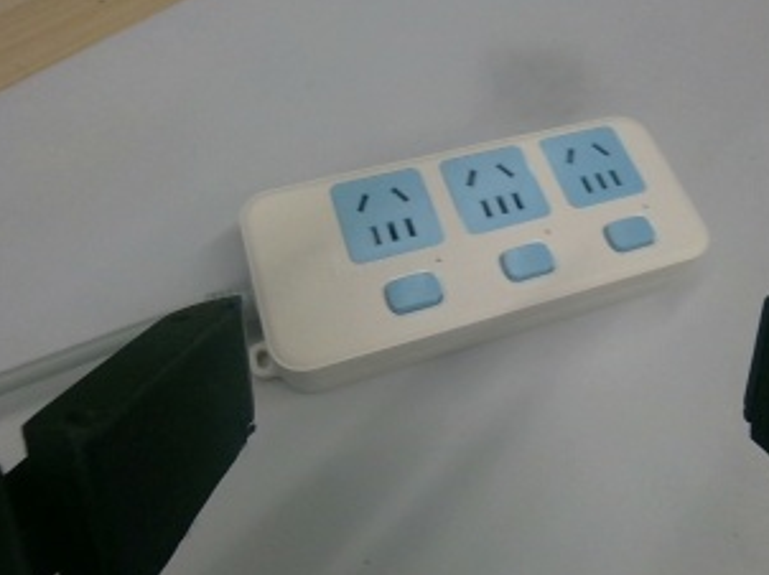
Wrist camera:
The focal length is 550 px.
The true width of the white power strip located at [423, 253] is 7.3 cm.
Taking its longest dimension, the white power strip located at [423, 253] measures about 16.4 cm.
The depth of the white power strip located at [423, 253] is 19.3 cm.
